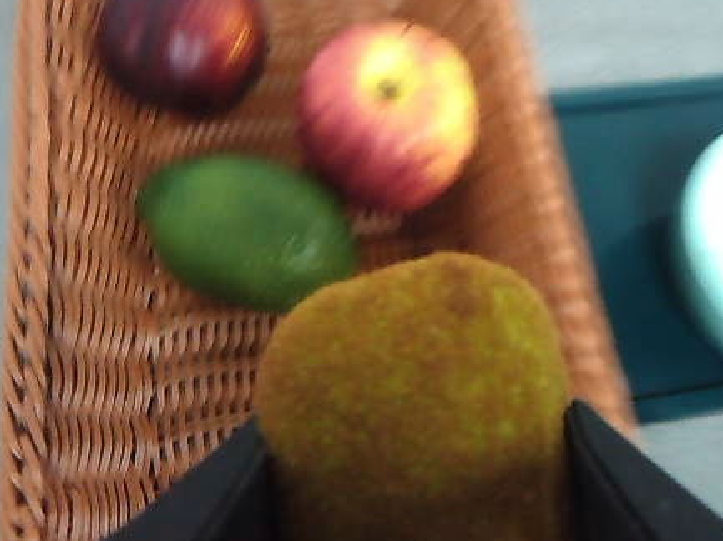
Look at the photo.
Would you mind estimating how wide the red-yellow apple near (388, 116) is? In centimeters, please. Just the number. 6.6
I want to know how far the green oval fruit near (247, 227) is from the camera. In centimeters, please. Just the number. 26.5
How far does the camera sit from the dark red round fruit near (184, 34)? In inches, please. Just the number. 11.3
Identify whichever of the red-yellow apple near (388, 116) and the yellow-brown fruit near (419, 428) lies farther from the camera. red-yellow apple
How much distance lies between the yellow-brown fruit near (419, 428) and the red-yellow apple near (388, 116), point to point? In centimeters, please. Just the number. 19.3
